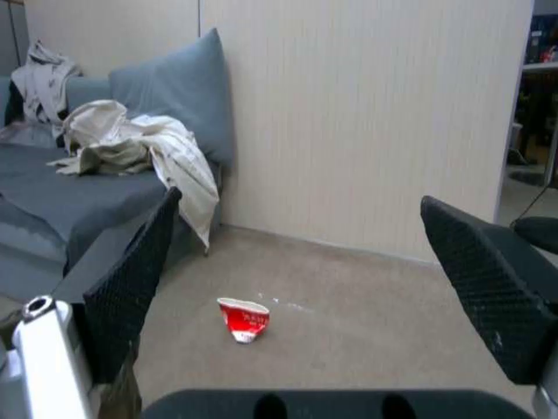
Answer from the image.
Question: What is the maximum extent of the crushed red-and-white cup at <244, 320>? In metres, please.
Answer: The estimate for the length of the crushed red-and-white cup at <244, 320> is 0.131 m.

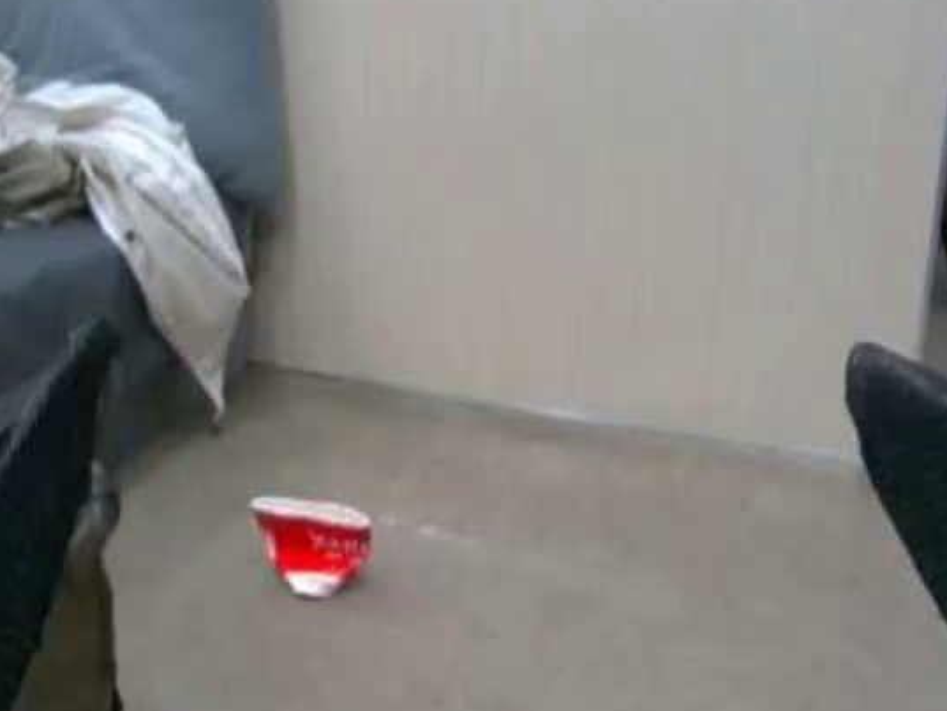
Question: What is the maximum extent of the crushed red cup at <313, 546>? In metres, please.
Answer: The estimate for the length of the crushed red cup at <313, 546> is 0.133 m.

